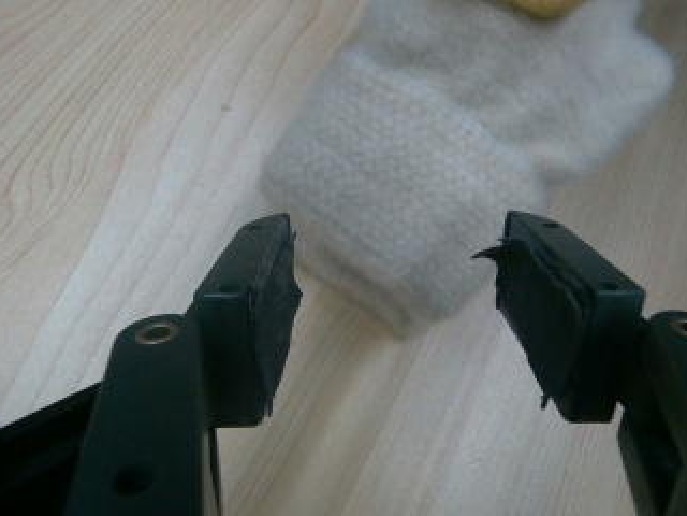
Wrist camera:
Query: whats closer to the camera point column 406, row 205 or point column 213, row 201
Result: point column 406, row 205
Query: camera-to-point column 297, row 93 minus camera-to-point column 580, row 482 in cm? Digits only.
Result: 5.2
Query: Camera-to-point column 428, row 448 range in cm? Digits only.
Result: 16.9
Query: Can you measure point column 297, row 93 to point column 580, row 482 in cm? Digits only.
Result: 20.2
